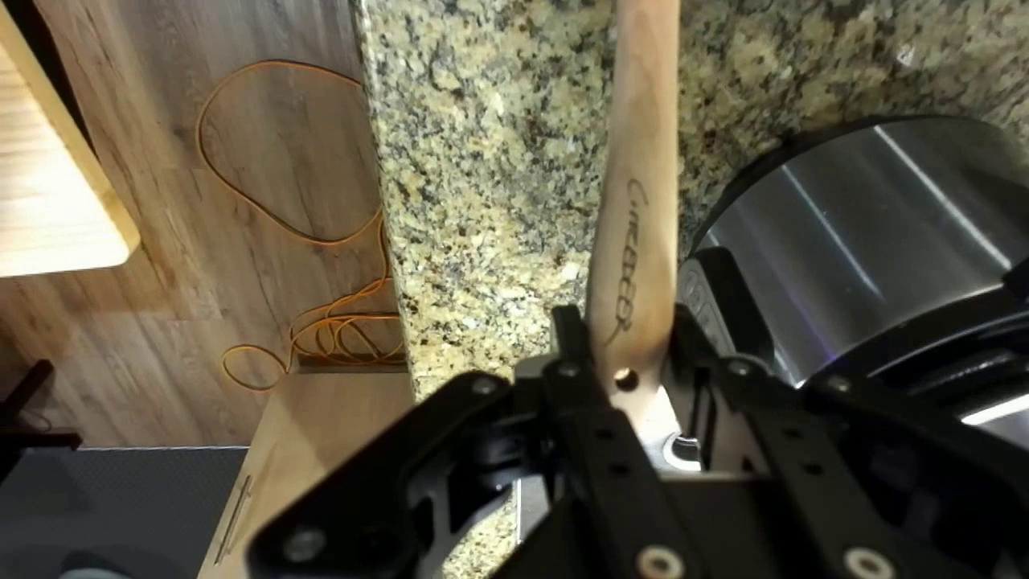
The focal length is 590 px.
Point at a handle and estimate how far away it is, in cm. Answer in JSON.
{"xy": [630, 294], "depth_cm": 15.3}
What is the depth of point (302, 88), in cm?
124.4
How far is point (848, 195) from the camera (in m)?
0.30
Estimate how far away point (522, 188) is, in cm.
39.9
